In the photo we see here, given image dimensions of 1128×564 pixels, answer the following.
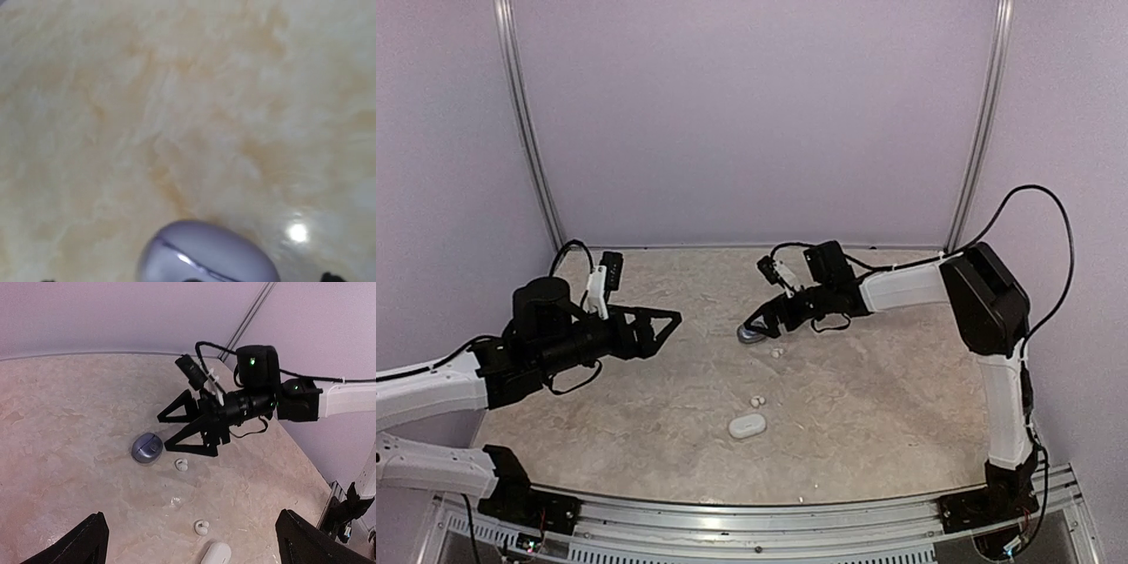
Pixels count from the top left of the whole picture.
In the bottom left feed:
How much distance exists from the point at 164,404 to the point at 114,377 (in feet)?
0.471

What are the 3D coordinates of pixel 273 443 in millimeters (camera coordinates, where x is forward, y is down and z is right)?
(609, 62, 264)

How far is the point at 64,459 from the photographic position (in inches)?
11.43

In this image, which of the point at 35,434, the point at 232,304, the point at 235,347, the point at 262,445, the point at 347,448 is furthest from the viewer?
the point at 235,347

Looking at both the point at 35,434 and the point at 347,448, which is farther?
the point at 347,448

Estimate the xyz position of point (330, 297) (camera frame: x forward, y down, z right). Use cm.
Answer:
(54.1, -46.4, 52.2)

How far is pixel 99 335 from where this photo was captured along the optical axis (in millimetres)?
519

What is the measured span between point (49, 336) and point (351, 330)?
942 mm

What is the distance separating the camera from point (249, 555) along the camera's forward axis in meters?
0.316

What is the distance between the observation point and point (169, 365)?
64.0 centimetres

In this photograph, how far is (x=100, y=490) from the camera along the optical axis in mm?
289

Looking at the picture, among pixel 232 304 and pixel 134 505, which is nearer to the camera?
pixel 134 505

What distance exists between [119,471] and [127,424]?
10.9cm

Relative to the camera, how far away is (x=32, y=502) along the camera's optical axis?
0.220 metres

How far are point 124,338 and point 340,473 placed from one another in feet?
2.984

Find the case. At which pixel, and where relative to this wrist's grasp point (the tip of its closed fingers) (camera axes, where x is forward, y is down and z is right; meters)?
(146,449), offset (0.258, -0.006, -0.074)

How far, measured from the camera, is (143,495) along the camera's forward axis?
318mm

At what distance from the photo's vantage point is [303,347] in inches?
26.51
